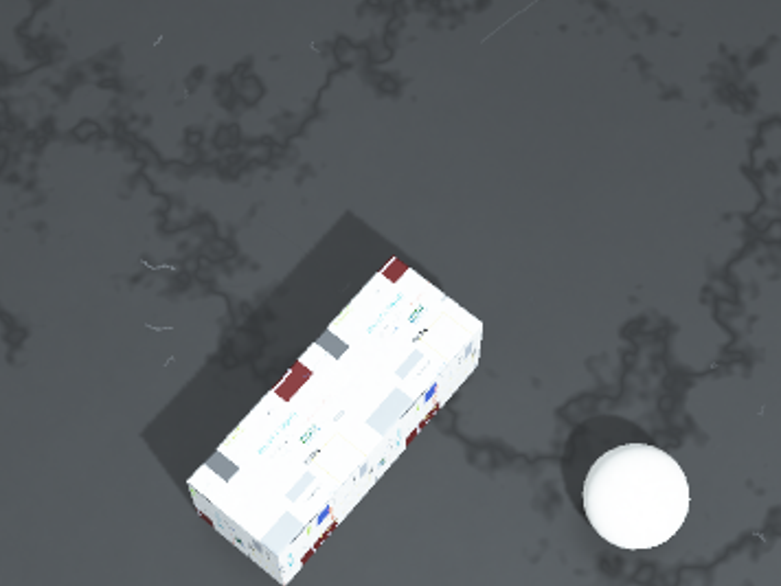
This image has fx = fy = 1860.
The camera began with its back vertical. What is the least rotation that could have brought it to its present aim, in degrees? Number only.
67
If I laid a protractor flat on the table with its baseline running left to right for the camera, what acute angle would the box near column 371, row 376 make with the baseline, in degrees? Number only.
50
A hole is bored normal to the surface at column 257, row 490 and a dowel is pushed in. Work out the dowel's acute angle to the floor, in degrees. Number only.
90
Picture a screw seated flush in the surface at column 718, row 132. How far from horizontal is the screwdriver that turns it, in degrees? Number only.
90
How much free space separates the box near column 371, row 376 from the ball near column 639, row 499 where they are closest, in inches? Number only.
2.5
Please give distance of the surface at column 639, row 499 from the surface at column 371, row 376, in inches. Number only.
4.3
